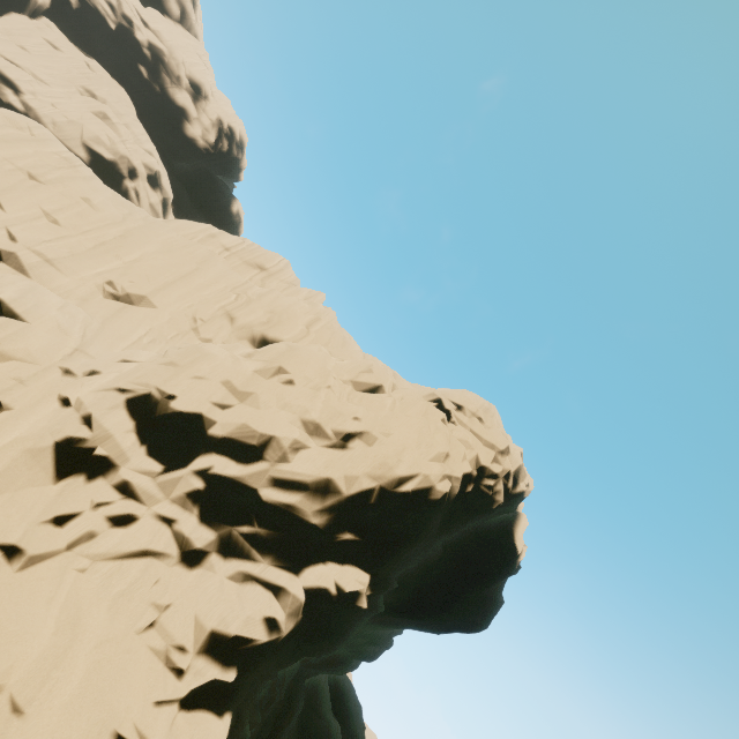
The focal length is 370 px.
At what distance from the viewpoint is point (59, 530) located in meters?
10.4

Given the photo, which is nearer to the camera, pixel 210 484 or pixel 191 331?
pixel 210 484

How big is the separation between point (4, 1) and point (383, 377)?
3116 inches

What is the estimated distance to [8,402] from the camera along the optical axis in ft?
35.6

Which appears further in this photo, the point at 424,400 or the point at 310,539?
the point at 424,400

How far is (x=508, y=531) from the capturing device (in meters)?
21.2

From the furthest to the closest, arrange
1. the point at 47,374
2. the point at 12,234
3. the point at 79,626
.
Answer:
the point at 12,234, the point at 47,374, the point at 79,626

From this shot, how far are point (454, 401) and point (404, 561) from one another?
7.62m

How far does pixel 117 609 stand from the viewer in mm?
9906

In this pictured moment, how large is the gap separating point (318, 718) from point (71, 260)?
111 ft

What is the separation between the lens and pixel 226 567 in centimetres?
1147

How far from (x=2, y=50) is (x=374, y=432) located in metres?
70.9

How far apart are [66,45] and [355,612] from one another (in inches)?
3335

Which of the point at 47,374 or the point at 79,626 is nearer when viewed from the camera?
the point at 79,626

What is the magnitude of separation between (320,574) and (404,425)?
604 centimetres

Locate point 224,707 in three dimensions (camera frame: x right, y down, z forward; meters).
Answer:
(-4.05, 9.44, 10.33)

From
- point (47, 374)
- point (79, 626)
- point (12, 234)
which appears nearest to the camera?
point (79, 626)

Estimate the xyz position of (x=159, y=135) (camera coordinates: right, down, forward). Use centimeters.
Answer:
(-4148, -4627, 7312)

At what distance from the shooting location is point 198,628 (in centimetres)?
1033

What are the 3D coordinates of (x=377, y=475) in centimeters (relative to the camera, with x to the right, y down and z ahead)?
(26, 360, 1259)

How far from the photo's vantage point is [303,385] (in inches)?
566

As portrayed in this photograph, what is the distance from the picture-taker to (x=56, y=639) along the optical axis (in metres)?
8.64

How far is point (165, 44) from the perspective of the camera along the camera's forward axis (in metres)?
68.2
